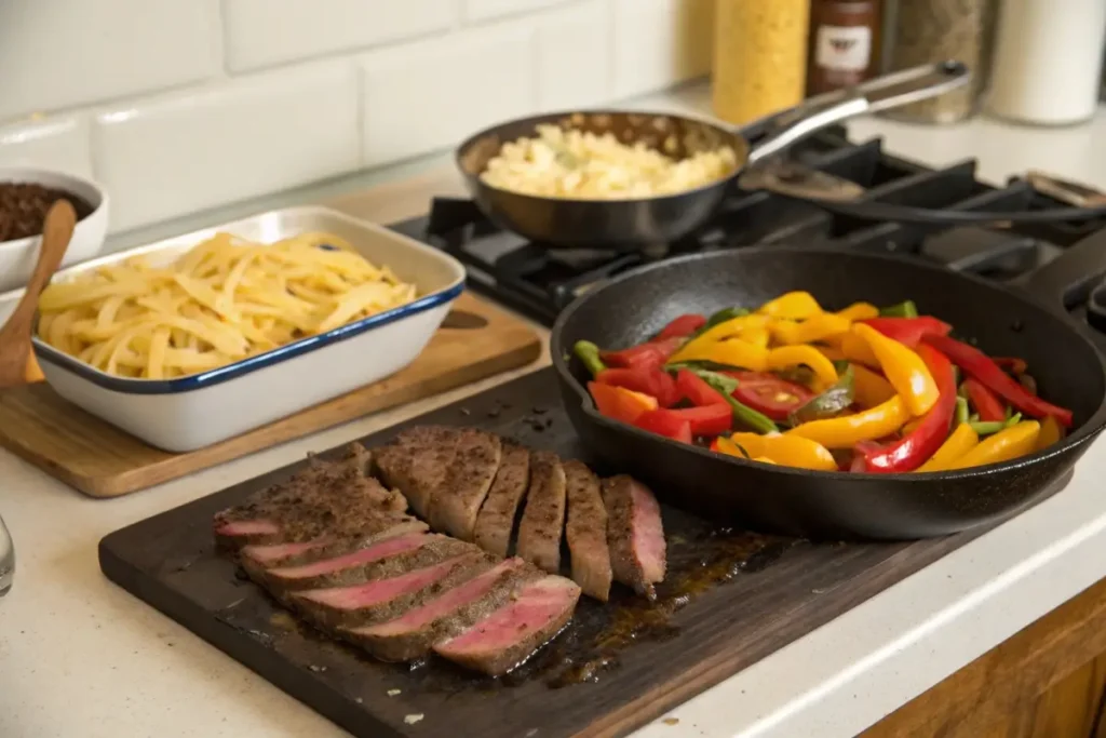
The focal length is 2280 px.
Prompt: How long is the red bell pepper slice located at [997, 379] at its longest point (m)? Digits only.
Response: 0.10

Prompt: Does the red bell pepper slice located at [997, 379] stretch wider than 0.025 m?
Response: No

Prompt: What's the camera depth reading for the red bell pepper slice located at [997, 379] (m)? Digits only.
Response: 1.32

